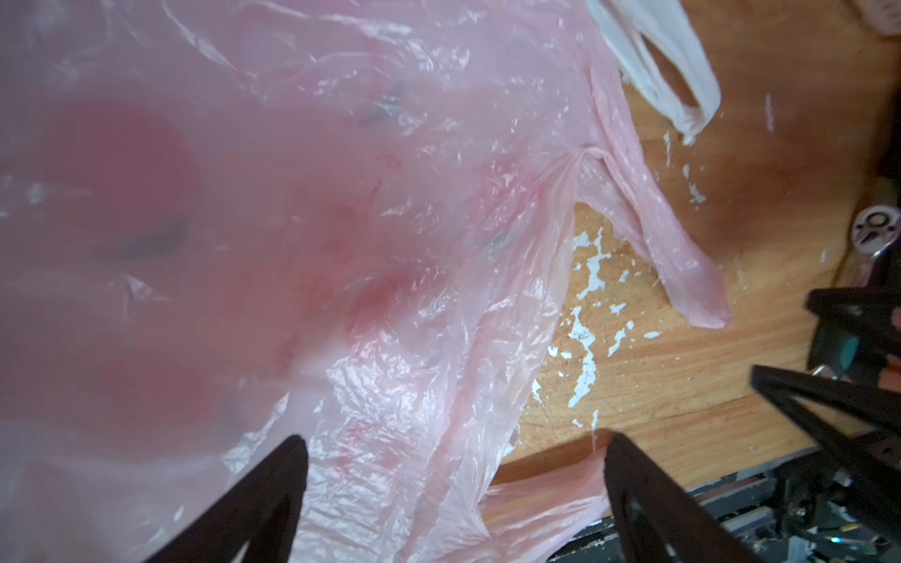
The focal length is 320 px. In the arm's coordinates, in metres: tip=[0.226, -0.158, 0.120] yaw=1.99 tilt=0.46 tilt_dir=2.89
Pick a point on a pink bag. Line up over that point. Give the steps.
Pink bag: pixel (292, 186)
Going straight down, the gripper lands at: (407, 344)
Gap right in the image ≈ -0.057 m
Gap up in the image ≈ 0.085 m
Image right, in the arm's axes = (cos(yaw), sin(yaw)) = (cos(1.99), sin(1.99)) = (-0.407, 0.913)
Image up, in the arm's axes = (-sin(yaw), cos(yaw)) = (-0.913, -0.407)
Move = gap right · image right + gap up · image up = -0.057 · (-0.407, 0.913) + 0.085 · (-0.913, -0.407) = (-0.054, -0.087) m
New position = tip + move = (0.226, -0.158) + (-0.054, -0.087) = (0.172, -0.245) m
Distance to move = √((-0.054)² + (-0.087)²) = 0.102 m
Lined up before the move (within 0.02 m)? 0.102 ≥ 0.02, so no
